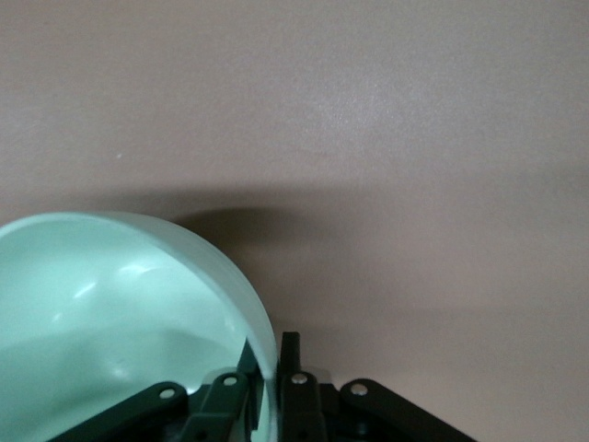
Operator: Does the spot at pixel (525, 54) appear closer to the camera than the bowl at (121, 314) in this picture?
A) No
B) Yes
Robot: B
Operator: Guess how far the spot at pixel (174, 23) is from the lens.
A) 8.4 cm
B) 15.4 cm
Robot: B
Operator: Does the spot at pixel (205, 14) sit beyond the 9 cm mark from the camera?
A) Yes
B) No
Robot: A
